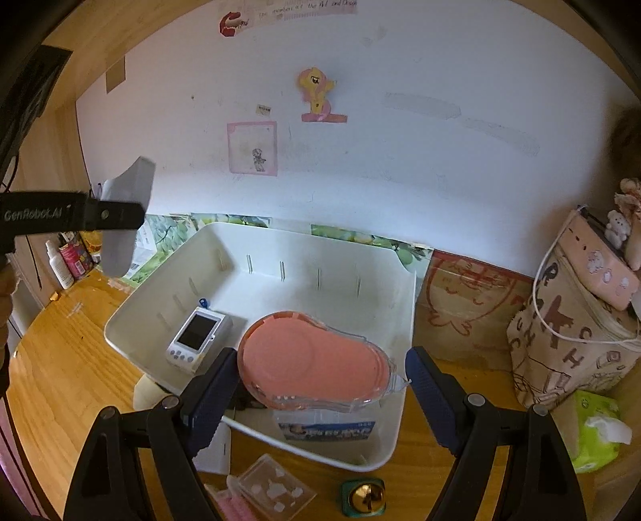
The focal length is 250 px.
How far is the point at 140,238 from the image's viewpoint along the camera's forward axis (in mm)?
454

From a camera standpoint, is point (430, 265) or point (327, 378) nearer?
point (327, 378)

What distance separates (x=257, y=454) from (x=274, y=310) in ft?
0.642

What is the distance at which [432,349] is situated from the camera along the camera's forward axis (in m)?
0.292

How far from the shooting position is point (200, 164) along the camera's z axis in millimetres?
298

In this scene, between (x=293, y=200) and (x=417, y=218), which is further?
(x=293, y=200)

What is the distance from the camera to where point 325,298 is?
0.360m

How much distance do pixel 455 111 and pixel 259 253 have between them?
325mm

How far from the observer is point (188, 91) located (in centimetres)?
22.2

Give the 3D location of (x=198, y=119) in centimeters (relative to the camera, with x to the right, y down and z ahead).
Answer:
(-17.3, -22.5, 25.0)

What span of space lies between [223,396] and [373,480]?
16.3 centimetres

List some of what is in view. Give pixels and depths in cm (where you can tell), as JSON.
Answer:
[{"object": "clear plastic case", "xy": [277, 489]}, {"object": "lettered bag", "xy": [544, 360]}, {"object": "pink tape dispenser", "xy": [313, 360], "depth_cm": 10.6}, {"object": "gold bell", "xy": [364, 498]}]

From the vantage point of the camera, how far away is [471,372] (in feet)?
0.863

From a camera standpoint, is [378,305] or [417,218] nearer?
[417,218]

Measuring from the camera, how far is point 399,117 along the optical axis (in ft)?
0.654

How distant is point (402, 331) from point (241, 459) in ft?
0.705

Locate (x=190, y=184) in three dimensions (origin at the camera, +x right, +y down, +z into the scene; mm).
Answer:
(-209, -156, 323)

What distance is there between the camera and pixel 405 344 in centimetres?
21.1
